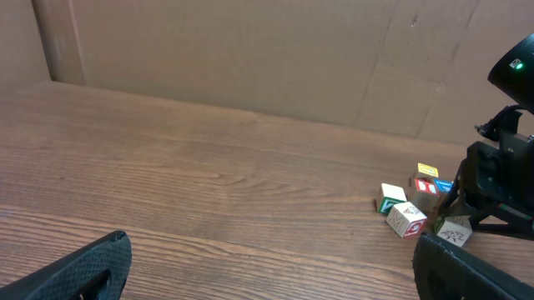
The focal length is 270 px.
lateral move to align with the pale block @ 453,226	Right 22.8 cm
fingertip approach distance the pale block @ 453,226	18.5 cm
